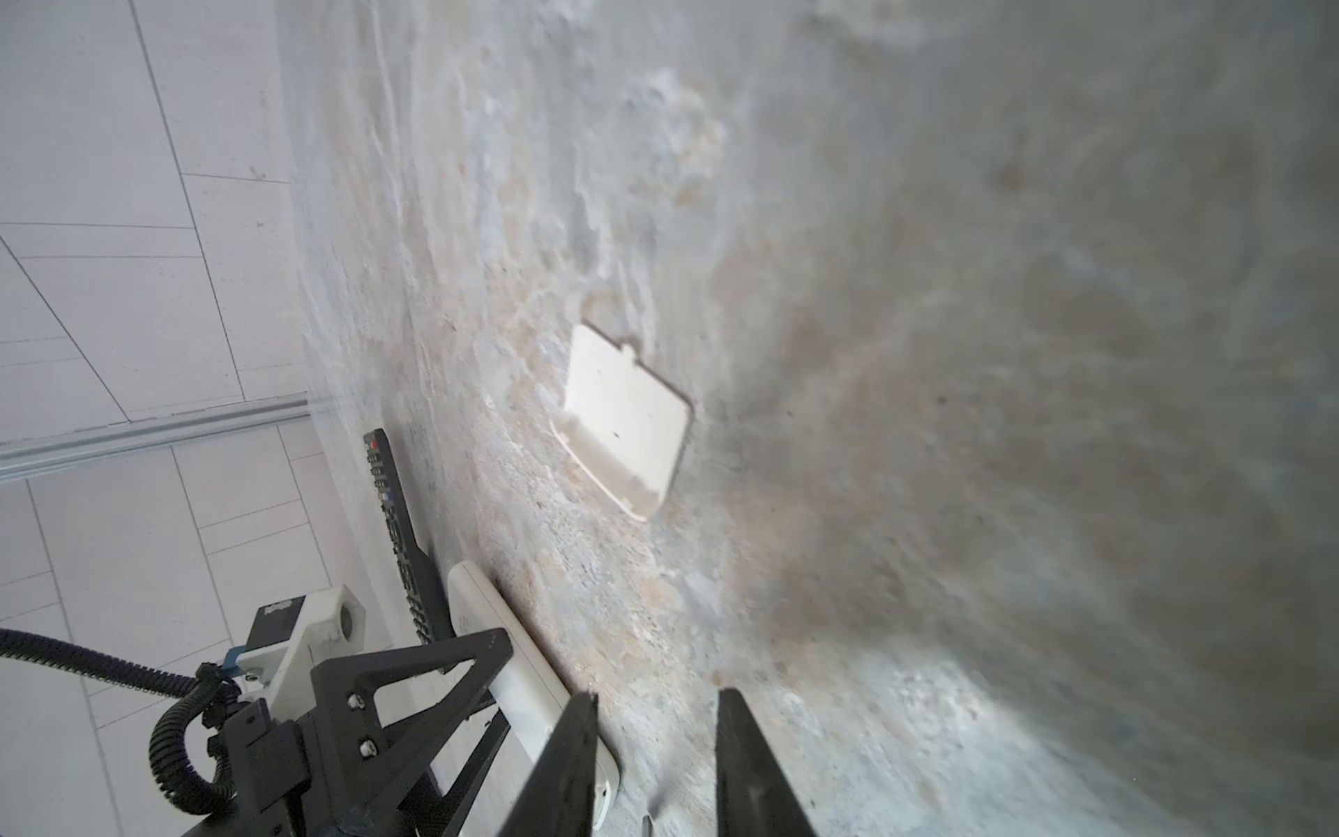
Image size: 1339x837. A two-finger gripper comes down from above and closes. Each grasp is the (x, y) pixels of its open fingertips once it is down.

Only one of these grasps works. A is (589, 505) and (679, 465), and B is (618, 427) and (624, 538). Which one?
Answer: B

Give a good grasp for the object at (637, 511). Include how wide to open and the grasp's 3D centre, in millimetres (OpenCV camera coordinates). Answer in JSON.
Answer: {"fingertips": [[626, 440], [628, 531]], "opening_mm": 28, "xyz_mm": [-6, 11, 142]}

